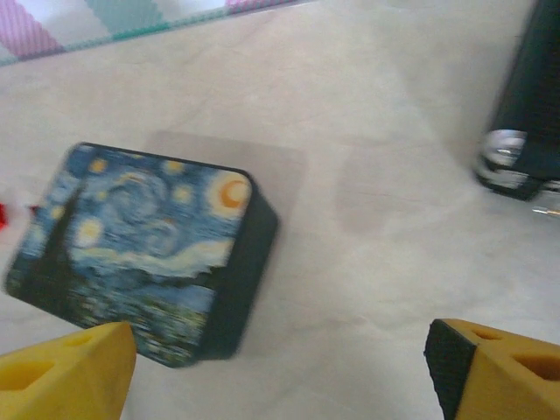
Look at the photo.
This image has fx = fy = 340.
the spot at (91, 179) distance from viewpoint (cm)	26.4
depth of the spot at (116, 273) (cm)	22.7
range to the spot at (131, 136) (cm)	37.6
the spot at (231, 73) depth from viewpoint (cm)	37.0
est. distance the spot at (116, 273) to the spot at (231, 73) (cm)	24.4
camera range to the spot at (92, 92) (cm)	42.3
far object the spot at (237, 162) vs the spot at (95, 379)	spot at (237, 162)
